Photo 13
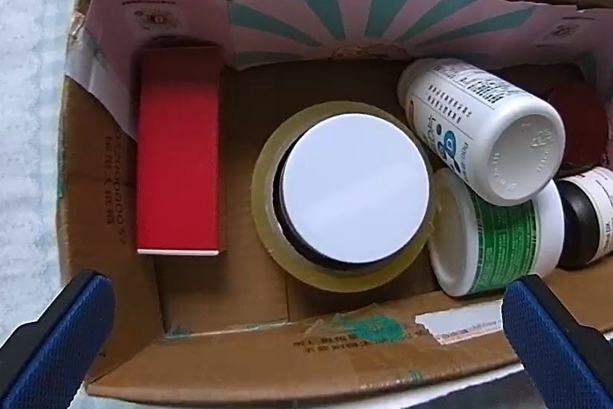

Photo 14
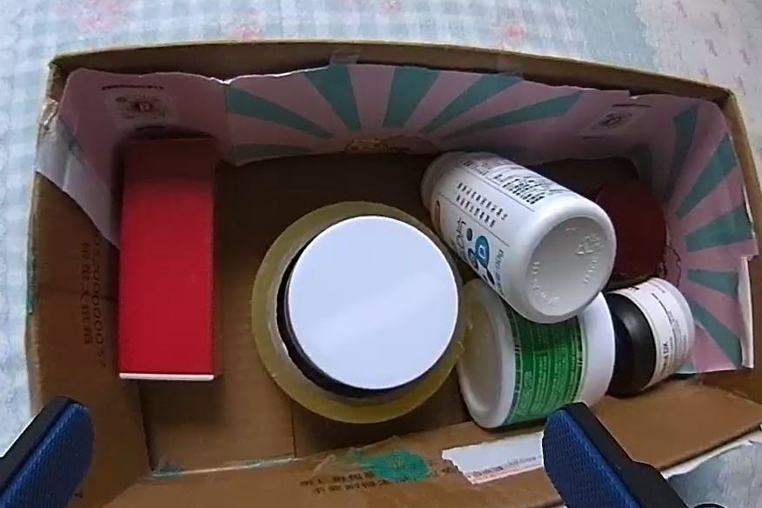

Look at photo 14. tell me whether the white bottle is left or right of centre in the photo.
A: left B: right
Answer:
B
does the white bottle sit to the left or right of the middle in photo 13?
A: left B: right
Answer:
B
